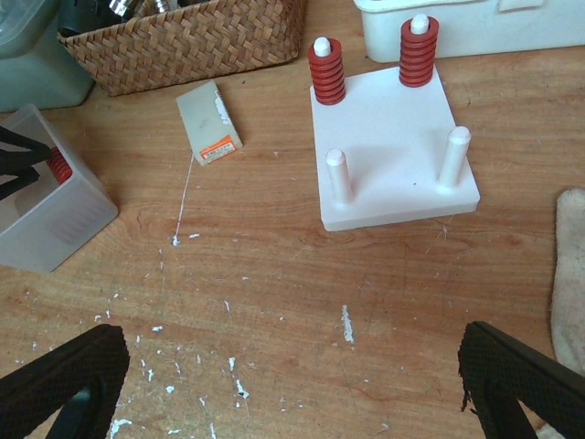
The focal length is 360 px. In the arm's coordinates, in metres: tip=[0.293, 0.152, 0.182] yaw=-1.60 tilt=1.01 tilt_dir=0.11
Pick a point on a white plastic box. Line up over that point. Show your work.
White plastic box: pixel (49, 219)
Where the gripper would land: (350, 389)
Offset right in the picture ~ -0.242 m
Offset up in the picture ~ 0.130 m
Picture right, in the arm's axes = (cos(yaw), sin(yaw)) = (cos(-1.60), sin(-1.60)) = (-0.029, -1.000)
Picture up, in the arm's axes = (-sin(yaw), cos(yaw)) = (1.000, -0.029)
Move = offset right * picture right + offset up * picture up = -0.242 * (-0.029, -1.000) + 0.130 * (1.000, -0.029) = (0.137, 0.238) m
Target = tip + move = (0.293, 0.152) + (0.137, 0.238) = (0.430, 0.390) m
Distance to move = sqrt(0.137**2 + 0.238**2) = 0.275 m
Lined up already (within 0.02 m)? 0.275 >= 0.02, so no
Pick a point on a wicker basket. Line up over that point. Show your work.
Wicker basket: pixel (212, 38)
Where the gripper would land: (350, 389)
Offset right in the picture ~ -0.111 m
Offset up in the picture ~ 0.325 m
Picture right, in the arm's axes = (cos(yaw), sin(yaw)) = (cos(-1.60), sin(-1.60)) = (-0.029, -1.000)
Picture up, in the arm's axes = (-sin(yaw), cos(yaw)) = (1.000, -0.029)
Move = offset right * picture right + offset up * picture up = -0.111 * (-0.029, -1.000) + 0.325 * (1.000, -0.029) = (0.328, 0.102) m
Target = tip + move = (0.293, 0.152) + (0.328, 0.102) = (0.621, 0.254) m
Distance to move = sqrt(0.328**2 + 0.102**2) = 0.343 m
Lined up already (within 0.02 m)? 0.343 >= 0.02, so no
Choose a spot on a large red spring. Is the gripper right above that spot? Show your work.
Large red spring: pixel (417, 48)
Where the gripper would land: (350, 389)
Offset right in the picture ~ 0.080 m
Offset up in the picture ~ 0.246 m
Picture right, in the arm's axes = (cos(yaw), sin(yaw)) = (cos(-1.60), sin(-1.60)) = (-0.029, -1.000)
Picture up, in the arm's axes = (-sin(yaw), cos(yaw)) = (1.000, -0.029)
Move = offset right * picture right + offset up * picture up = 0.080 * (-0.029, -1.000) + 0.246 * (1.000, -0.029) = (0.244, -0.087) m
Target = tip + move = (0.293, 0.152) + (0.244, -0.087) = (0.537, 0.065) m
Distance to move = sqrt(0.244**2 + (-0.087)**2) = 0.259 m
Lined up (within 0.02 m)? 0.259 >= 0.02, so no
